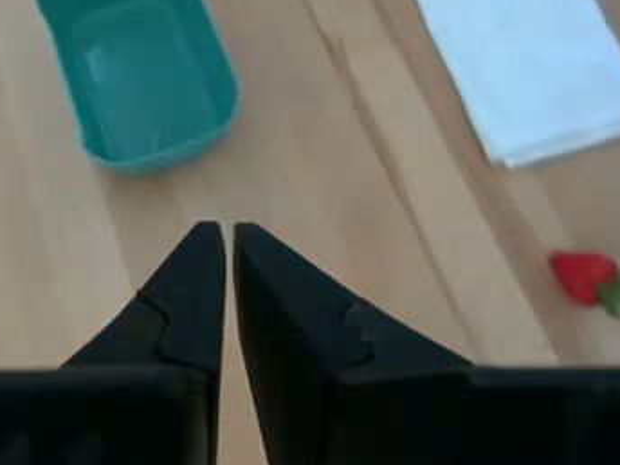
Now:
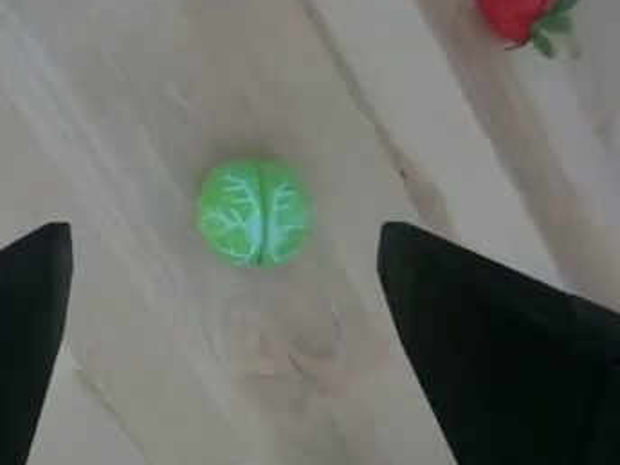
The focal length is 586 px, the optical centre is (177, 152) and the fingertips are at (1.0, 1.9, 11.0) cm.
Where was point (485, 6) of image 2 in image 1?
[560, 273]
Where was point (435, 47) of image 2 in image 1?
[521, 297]
